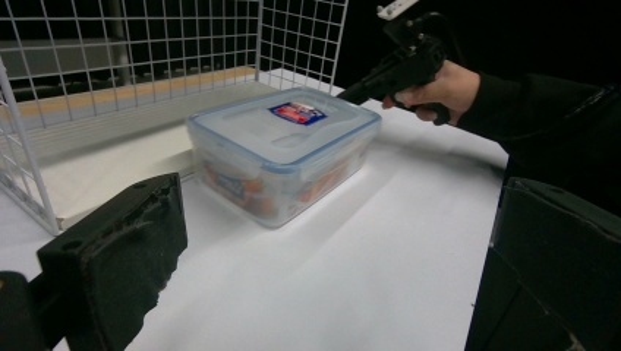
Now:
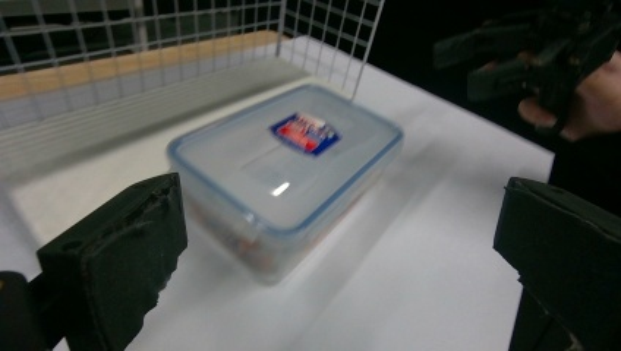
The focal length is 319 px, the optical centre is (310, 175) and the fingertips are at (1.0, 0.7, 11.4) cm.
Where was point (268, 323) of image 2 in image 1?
[271, 257]
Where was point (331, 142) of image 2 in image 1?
[320, 118]
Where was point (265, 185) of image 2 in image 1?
[267, 140]
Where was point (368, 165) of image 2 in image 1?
[353, 133]
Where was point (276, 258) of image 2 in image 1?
[276, 200]
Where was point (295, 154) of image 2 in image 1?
[290, 123]
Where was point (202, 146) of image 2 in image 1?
[216, 118]
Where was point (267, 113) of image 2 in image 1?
[264, 102]
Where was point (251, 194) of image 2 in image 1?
[255, 144]
